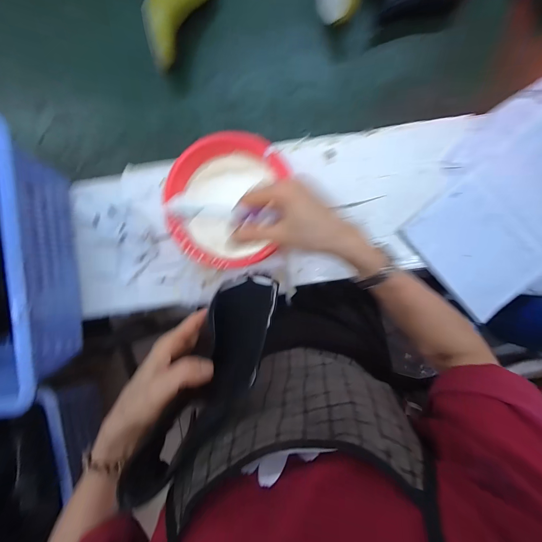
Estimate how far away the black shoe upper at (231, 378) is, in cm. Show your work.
Opposite edges: (256, 274), (131, 510)
Real size ≈ 27.1 cm
Apparent size = sqrt((256 - 131)^2 + (510 - 274)^2) = 267 px
Focal length ≈ 280 px
Distance = focal length * real size / apparent size = 280 * 27.1 / 267 = 28.4 cm
